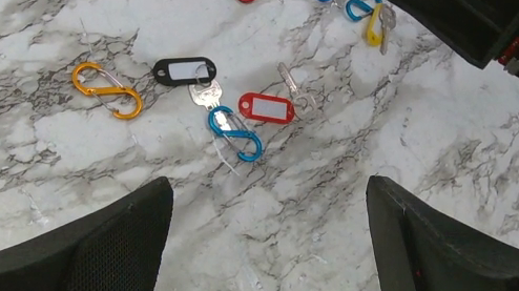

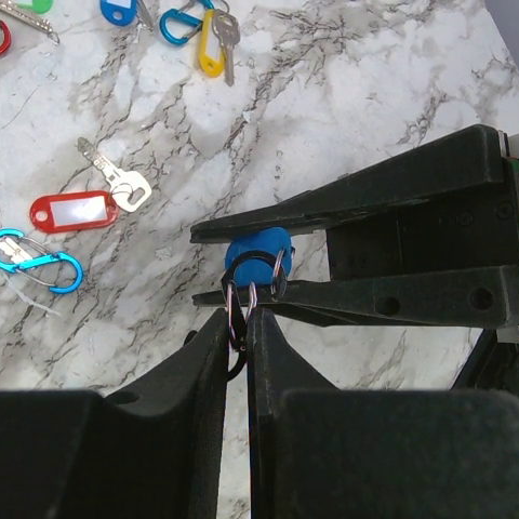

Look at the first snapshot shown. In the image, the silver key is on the right.
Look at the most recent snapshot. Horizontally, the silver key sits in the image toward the left.
